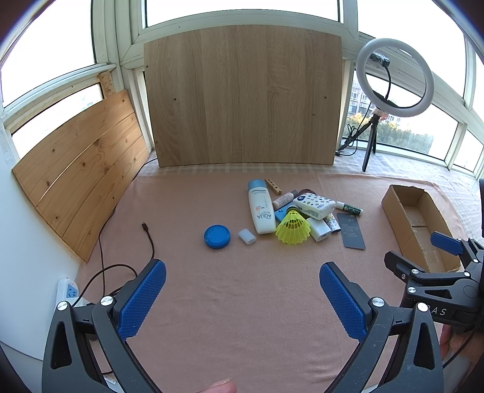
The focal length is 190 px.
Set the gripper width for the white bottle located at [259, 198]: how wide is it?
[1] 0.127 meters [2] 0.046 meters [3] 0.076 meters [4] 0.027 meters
2
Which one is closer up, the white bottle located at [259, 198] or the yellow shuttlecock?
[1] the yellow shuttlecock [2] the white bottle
1
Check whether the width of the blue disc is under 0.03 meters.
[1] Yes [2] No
2
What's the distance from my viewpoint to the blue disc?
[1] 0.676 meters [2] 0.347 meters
2
